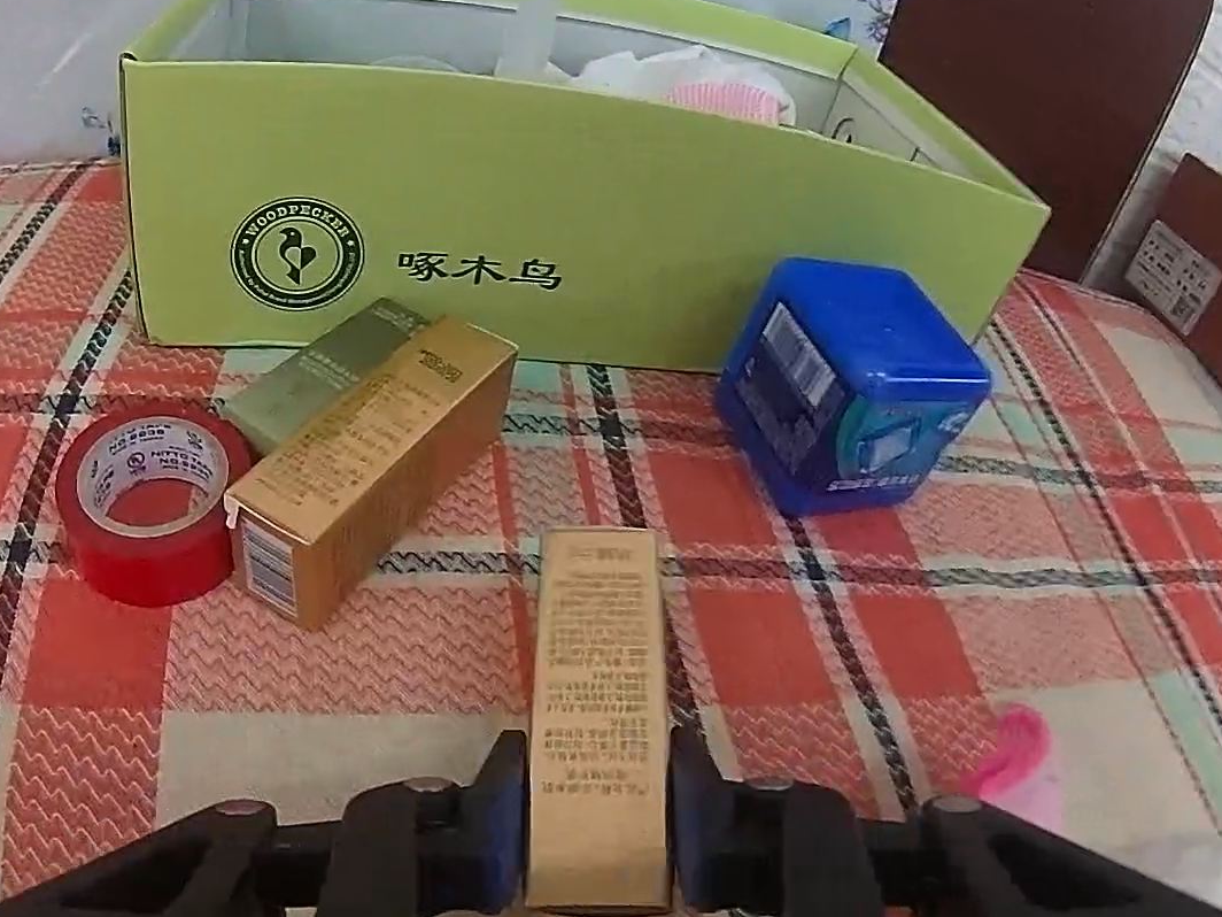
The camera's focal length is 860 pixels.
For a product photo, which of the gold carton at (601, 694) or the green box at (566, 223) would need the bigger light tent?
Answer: The green box.
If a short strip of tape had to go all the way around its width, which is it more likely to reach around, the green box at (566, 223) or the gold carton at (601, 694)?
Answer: The gold carton.
